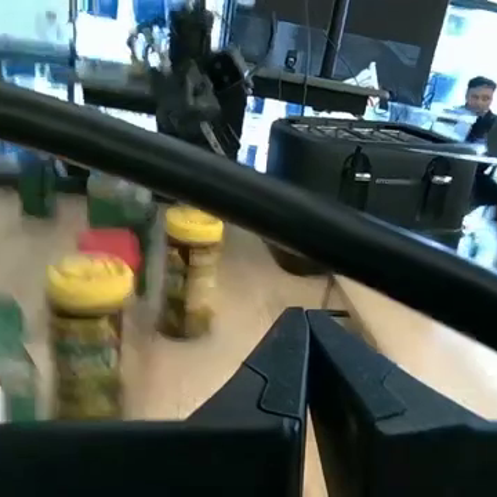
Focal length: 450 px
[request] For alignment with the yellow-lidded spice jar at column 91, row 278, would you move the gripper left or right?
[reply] left
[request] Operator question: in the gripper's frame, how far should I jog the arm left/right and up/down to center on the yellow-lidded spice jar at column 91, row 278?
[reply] 4.2 in left, 1.8 in down
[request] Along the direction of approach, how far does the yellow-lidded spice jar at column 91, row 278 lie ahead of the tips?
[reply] roughly 5.2 in
